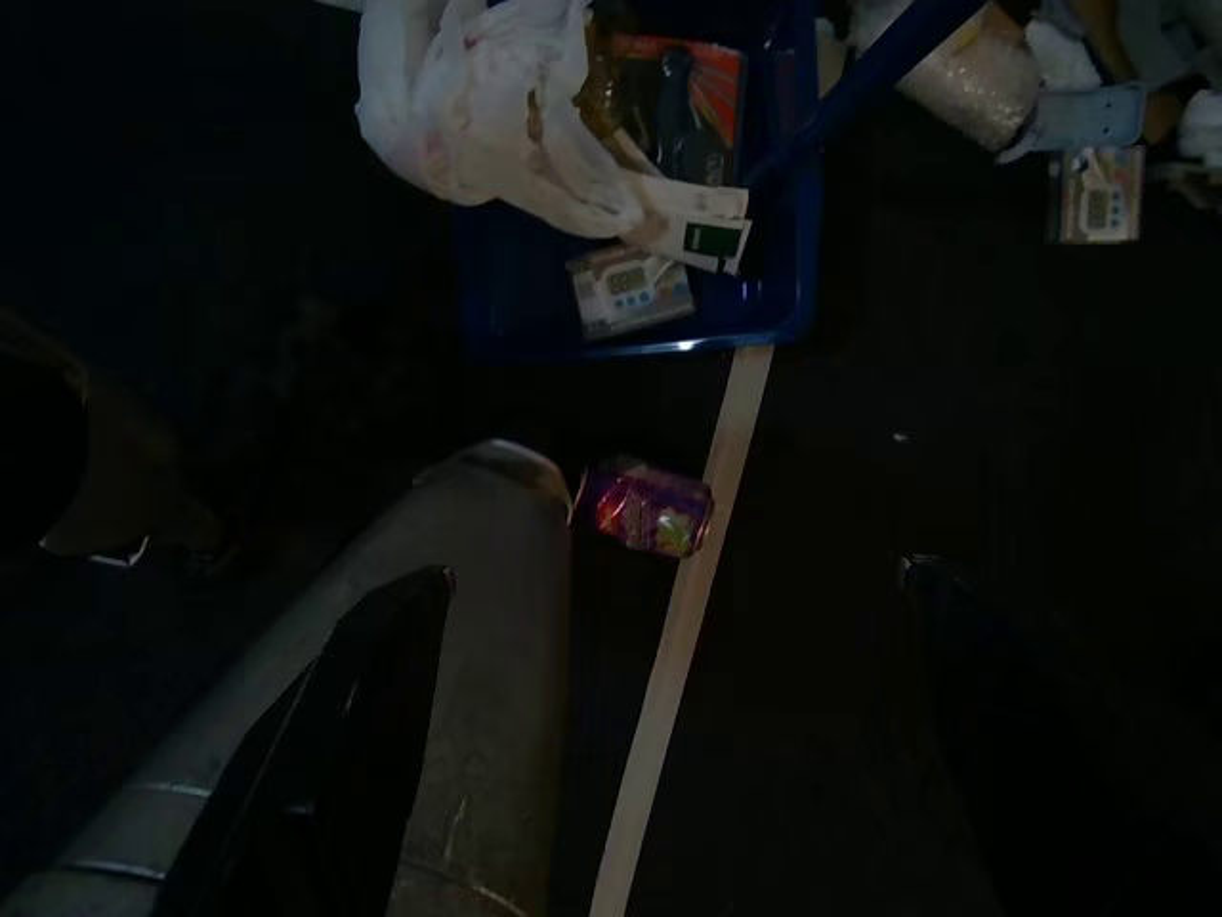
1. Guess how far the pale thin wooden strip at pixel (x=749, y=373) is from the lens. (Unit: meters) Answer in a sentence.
Measured from the camera, the pale thin wooden strip at pixel (x=749, y=373) is 0.629 meters away.
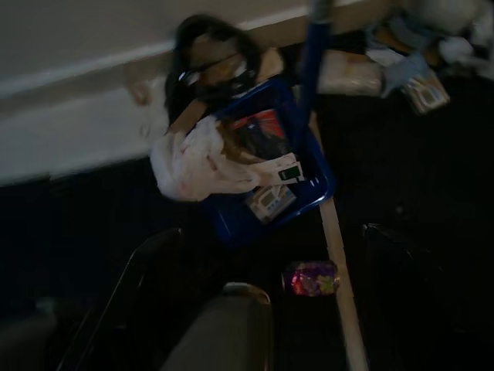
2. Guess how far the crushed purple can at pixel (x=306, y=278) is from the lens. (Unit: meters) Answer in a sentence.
Measured from the camera, the crushed purple can at pixel (x=306, y=278) is 0.576 meters away.
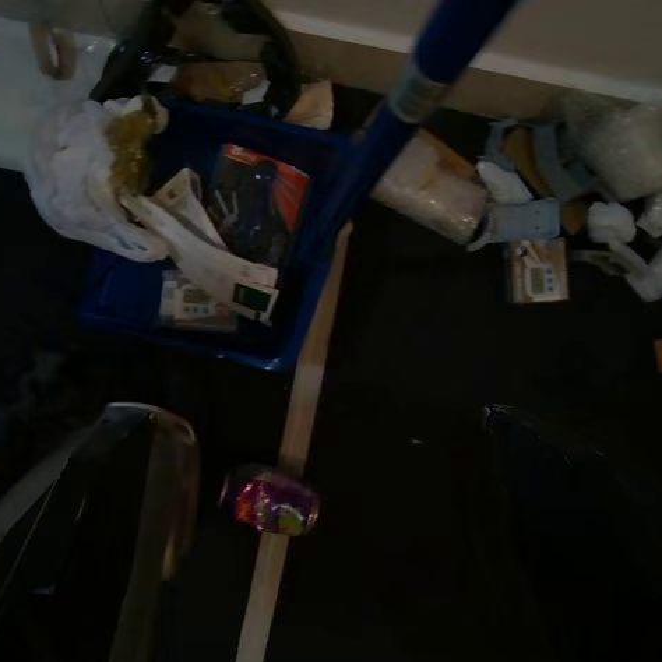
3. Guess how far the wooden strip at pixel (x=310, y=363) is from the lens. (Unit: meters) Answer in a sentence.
Measured from the camera, the wooden strip at pixel (x=310, y=363) is 0.647 meters away.
